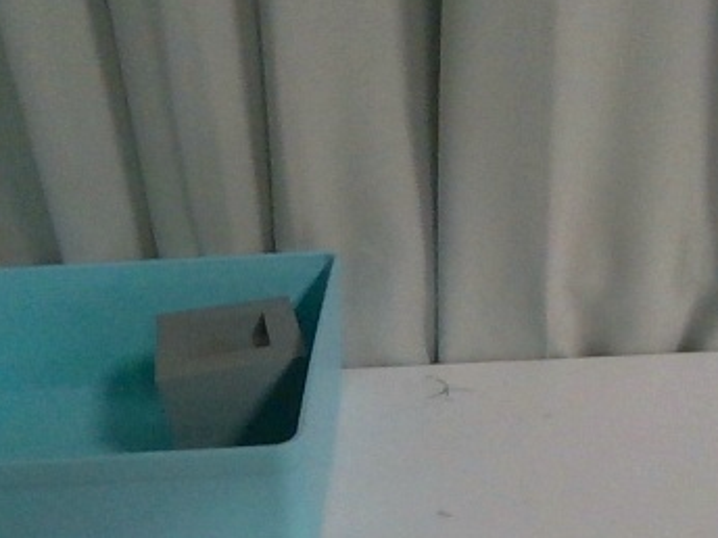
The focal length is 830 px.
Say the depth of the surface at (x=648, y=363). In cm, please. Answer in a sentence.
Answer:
The surface at (x=648, y=363) has a depth from the camera of 62.8 cm.
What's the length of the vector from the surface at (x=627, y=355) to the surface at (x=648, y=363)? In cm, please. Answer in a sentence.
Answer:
The 3D distance between the surface at (x=627, y=355) and the surface at (x=648, y=363) comes to 1.9 cm.
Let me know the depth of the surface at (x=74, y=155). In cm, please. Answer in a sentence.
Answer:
From the viewpoint of this photo, the surface at (x=74, y=155) is 58.2 cm away.
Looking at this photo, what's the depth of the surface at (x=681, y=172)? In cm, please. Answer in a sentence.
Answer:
The estimated depth of the surface at (x=681, y=172) from the camera is 56.7 cm.
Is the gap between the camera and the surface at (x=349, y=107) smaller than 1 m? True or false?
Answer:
True
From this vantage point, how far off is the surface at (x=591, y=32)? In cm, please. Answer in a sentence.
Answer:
Relative to the camera, the surface at (x=591, y=32) sits at a depth of 51.7 cm.
